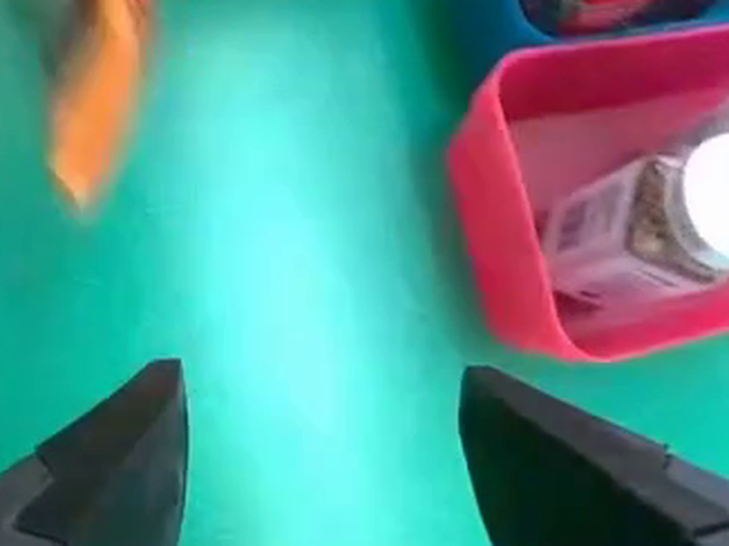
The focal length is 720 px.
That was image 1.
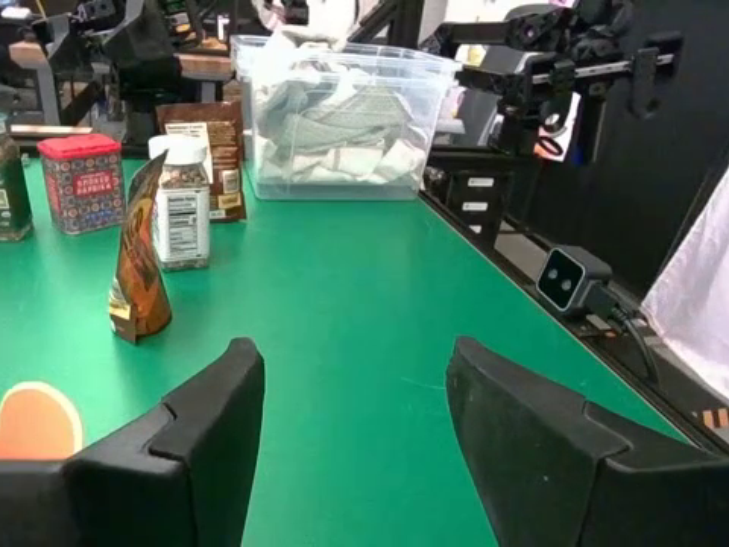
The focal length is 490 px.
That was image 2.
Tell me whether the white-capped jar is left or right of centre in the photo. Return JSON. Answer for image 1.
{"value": "right"}

